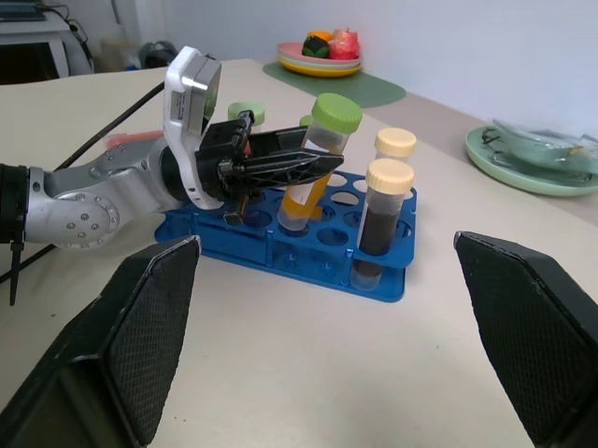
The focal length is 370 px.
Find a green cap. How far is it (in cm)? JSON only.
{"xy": [334, 111], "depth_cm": 23.4}
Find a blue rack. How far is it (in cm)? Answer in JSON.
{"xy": [316, 256], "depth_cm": 32.4}
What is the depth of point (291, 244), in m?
0.31
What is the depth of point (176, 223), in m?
0.35
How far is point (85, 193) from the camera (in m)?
0.27
